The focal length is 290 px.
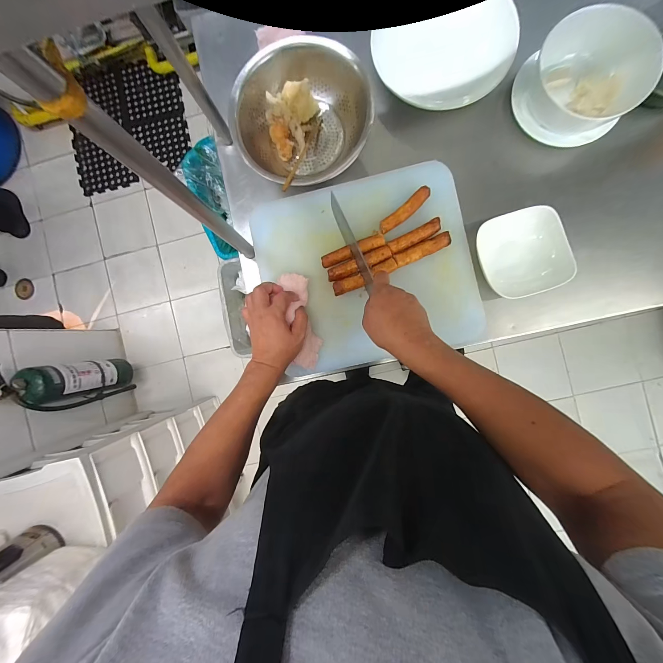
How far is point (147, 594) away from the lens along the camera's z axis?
0.569ft

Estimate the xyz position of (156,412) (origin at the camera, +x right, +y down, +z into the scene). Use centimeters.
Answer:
(-87.9, 40.6, 143.7)

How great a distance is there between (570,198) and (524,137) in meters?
0.151

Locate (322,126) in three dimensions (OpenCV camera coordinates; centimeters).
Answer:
(-1.8, -39.2, 54.9)

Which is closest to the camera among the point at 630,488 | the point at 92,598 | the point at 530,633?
the point at 530,633

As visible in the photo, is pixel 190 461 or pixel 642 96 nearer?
pixel 190 461

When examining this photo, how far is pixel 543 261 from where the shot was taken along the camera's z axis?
496 mm

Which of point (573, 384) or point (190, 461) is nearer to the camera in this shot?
point (190, 461)

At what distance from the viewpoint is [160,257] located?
1448mm

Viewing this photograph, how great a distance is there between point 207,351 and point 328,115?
124.5 cm

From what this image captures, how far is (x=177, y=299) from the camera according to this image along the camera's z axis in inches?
57.44

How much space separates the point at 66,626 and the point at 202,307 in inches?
56.11

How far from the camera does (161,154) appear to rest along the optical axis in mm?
1458

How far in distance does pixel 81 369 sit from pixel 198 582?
4.119ft

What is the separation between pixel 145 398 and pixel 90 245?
0.840 m

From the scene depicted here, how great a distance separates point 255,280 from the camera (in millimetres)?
584

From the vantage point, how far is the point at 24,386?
0.920m

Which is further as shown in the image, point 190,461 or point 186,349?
point 186,349

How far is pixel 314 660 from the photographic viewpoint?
0.440 feet

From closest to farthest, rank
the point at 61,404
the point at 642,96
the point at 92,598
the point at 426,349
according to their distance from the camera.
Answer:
the point at 92,598 < the point at 426,349 < the point at 642,96 < the point at 61,404

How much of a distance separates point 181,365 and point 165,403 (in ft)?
0.678

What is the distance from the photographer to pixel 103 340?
4.456ft

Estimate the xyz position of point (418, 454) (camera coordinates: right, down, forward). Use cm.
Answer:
(7.6, 10.7, 24.9)
